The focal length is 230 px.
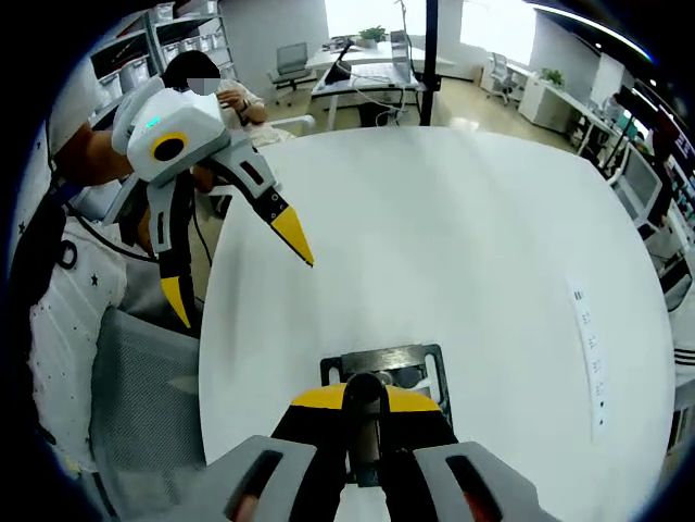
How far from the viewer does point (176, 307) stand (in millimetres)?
147

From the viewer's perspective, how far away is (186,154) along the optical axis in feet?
0.366

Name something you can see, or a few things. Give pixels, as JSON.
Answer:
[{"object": "small dark stopper", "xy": [365, 406]}]

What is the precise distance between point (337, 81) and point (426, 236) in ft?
1.709

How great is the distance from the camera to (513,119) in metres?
2.005

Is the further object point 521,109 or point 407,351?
point 521,109

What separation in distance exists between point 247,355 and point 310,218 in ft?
0.739

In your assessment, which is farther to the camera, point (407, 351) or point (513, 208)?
point (513, 208)

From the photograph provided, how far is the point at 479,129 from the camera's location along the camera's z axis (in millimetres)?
1770

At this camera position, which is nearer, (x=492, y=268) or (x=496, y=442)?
(x=496, y=442)

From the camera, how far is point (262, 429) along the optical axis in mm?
215

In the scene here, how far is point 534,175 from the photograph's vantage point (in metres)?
0.394

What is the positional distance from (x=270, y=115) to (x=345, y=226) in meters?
2.877

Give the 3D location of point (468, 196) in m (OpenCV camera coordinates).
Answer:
(0.195, -0.141, 0.360)

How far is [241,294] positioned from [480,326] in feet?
1.070

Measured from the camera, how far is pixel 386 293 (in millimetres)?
288

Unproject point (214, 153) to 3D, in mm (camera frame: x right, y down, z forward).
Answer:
(-114, -96, 137)

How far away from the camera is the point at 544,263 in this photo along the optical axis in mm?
290
